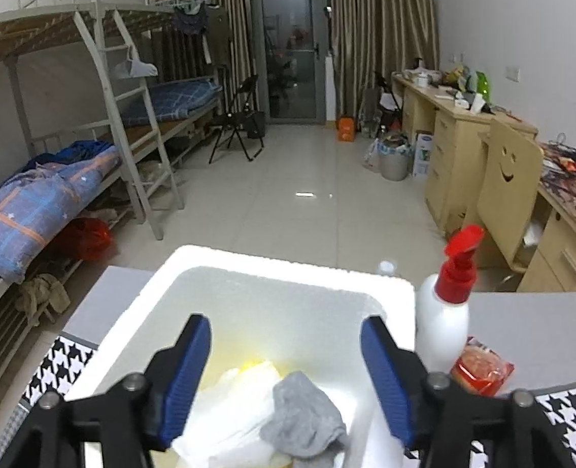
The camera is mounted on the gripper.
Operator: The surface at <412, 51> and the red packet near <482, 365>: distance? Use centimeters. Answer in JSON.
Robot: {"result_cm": 355.7}
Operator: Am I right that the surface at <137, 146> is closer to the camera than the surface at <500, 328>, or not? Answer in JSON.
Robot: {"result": false}
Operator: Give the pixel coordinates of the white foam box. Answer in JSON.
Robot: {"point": [391, 302]}
